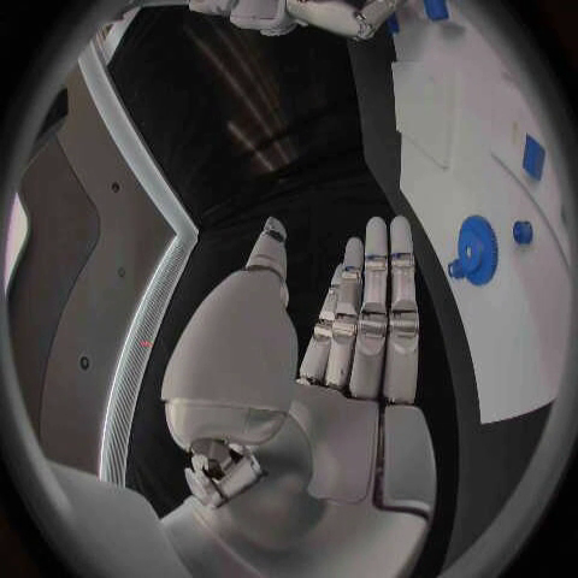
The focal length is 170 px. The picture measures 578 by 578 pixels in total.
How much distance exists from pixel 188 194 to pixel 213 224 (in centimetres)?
37.8

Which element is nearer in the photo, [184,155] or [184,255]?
[184,155]

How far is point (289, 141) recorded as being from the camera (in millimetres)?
963

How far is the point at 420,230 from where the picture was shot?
0.835 feet

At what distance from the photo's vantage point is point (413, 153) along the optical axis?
0.659ft

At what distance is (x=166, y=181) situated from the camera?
1165 millimetres

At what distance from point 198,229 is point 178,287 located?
58.6 centimetres

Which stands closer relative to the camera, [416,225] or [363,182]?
[416,225]

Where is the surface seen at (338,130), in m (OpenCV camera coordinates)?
(0.312, -0.847, 0.853)

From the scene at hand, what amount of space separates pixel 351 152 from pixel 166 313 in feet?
6.24

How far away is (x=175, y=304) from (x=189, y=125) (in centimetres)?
121.9

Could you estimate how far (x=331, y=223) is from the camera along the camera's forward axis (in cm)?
94.4

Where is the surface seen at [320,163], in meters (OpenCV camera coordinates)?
(0.215, -0.758, 1.061)

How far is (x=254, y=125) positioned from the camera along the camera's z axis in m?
0.89

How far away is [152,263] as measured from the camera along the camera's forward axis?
3.783 feet

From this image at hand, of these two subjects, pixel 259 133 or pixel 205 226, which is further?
pixel 205 226

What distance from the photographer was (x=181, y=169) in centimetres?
111.2
